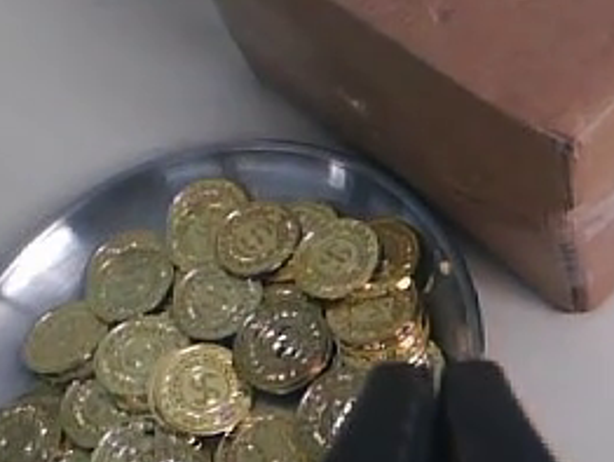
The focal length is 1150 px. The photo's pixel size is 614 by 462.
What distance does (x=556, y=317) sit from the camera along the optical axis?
0.40m

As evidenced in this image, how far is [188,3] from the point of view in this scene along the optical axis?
0.55 m

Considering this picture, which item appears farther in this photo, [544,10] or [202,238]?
[202,238]

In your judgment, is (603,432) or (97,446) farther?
(97,446)

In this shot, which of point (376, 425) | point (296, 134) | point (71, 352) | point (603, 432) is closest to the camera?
point (376, 425)

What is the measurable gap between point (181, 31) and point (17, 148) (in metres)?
0.09

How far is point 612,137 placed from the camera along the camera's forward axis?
0.33m

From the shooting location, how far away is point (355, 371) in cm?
40.4

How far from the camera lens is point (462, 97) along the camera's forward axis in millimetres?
340

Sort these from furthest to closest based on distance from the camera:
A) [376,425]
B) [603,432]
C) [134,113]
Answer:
1. [134,113]
2. [603,432]
3. [376,425]

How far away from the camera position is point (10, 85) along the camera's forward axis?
1.805 feet

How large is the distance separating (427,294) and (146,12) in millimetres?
222

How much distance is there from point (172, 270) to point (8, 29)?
188 millimetres

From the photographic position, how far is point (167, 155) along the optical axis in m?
0.48

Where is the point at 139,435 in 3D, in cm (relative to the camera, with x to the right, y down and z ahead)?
(-5.7, 6.9, 41.5)

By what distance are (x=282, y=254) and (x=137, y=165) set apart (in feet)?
0.26

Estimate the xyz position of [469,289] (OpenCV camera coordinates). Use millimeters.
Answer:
(57, 21, 405)

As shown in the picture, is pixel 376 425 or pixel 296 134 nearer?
pixel 376 425

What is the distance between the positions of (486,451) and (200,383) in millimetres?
332

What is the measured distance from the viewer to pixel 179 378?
16.60 inches

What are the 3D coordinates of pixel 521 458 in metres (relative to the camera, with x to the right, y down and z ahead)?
(0.017, 0.018, 0.093)

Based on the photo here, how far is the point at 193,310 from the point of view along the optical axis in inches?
17.29

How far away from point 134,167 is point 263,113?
0.197ft
